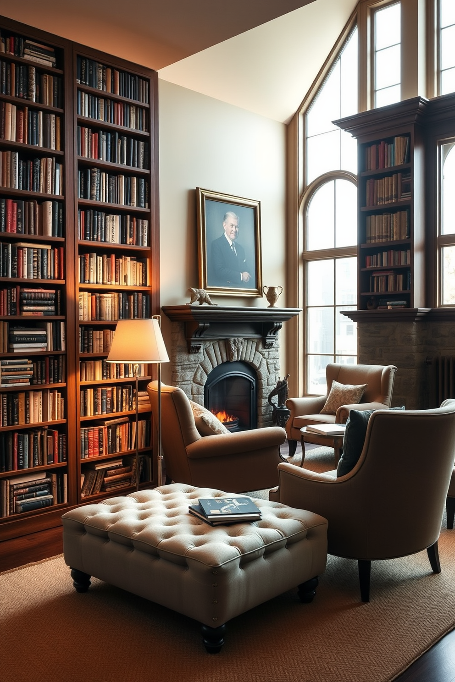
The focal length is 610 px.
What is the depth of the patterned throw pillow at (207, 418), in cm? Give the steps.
Edge pixels: (190, 400), (222, 434)
Physical size ≈ 34.1 cm
Size in the image = √((222 - 190)² + (434 - 400)²) = 47 px
Distance = focal length · physical size / size in the image = 610 · 34.1 / 47 = 442.6 cm
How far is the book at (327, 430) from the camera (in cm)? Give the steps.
Edge pixels: (305, 429), (345, 429)
Physical size ≈ 31.9 cm
Size in the image = 345 - 305 = 40 px
Distance = focal length · physical size / size in the image = 610 · 31.9 / 40 = 486.5 cm
